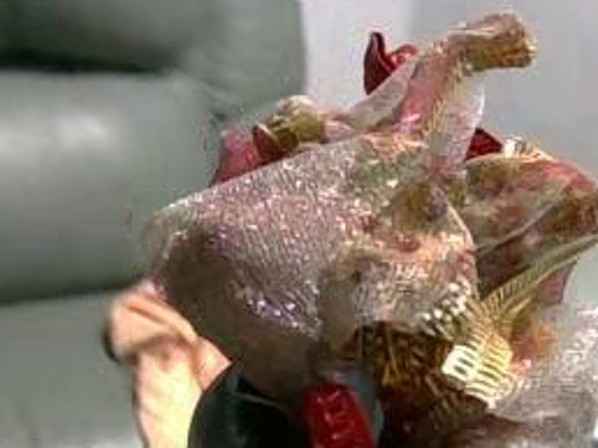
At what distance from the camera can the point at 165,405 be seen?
796mm

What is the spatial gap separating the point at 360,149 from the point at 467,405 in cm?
2.2

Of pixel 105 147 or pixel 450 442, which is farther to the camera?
pixel 105 147

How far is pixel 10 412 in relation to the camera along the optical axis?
2.512 ft

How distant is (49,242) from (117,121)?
0.504 ft

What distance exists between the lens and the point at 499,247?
7.7cm

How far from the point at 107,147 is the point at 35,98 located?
0.086 m

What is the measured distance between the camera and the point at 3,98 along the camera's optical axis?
964 mm

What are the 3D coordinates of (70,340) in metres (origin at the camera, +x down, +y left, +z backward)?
(0.110, 0.214, -0.876)

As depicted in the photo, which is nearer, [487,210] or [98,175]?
[487,210]

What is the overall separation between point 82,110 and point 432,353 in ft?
3.179

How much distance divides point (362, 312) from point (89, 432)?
0.739m

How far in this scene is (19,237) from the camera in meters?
0.933

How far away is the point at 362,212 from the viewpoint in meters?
0.073

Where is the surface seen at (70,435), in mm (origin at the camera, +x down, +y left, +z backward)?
(174, 188, -757)

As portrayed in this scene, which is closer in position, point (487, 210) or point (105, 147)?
point (487, 210)

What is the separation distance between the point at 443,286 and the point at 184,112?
102.6cm

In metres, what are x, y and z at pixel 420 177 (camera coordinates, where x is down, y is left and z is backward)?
(-0.003, -0.010, -0.075)

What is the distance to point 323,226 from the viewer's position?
0.235 ft

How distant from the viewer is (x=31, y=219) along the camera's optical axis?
940mm

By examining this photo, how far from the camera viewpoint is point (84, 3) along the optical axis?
98.3cm
